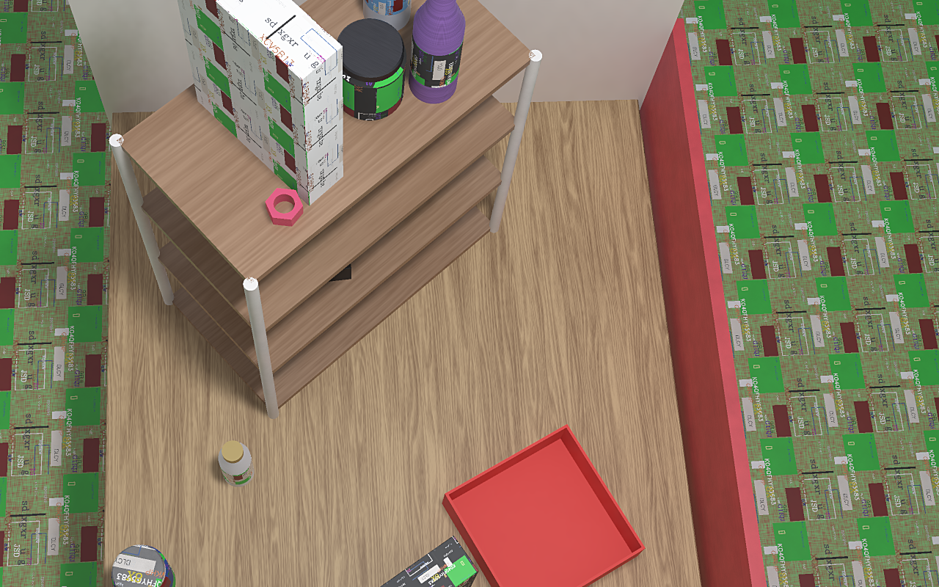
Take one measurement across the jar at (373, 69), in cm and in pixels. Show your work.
Physical size ≈ 12.4 cm
Endpoints: (369, 18), (377, 119)
Size in pixels = √((377 − 369)² + (119 − 18)²) = 101 px
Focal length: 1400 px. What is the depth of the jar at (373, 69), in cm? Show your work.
Distance from the camera = focal length × physical size / size in pixels = 1400 × 12.4 / 101 = 171.9 cm
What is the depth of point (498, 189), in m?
2.12
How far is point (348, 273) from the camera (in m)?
1.99
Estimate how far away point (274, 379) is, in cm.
213.5
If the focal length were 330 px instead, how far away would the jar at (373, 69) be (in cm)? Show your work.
Distance from the camera = focal length × physical size / size in pixels = 330 × 12.4 / 101 = 40.5 cm
